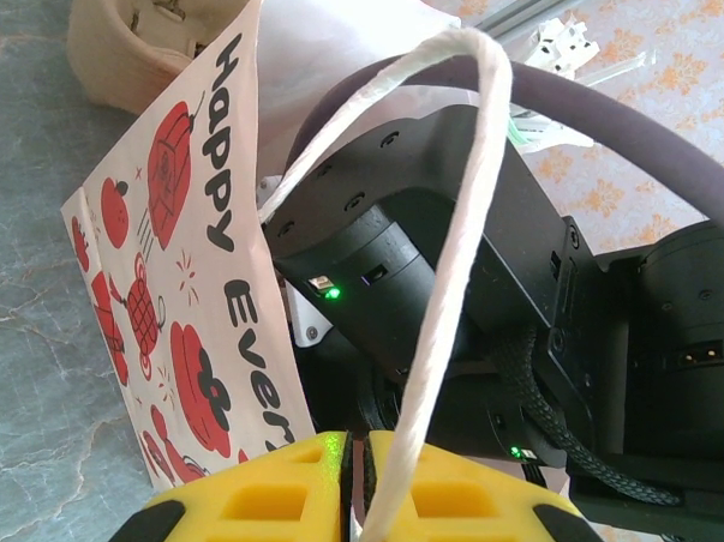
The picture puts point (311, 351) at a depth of 215 millimeters.
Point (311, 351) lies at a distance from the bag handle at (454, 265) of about 159 millimeters.
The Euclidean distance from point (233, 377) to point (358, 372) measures 65 millimeters.
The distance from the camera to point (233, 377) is 141 millimeters.
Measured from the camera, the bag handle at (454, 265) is 65 millimeters away.
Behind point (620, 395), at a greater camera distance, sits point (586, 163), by 606 millimeters.
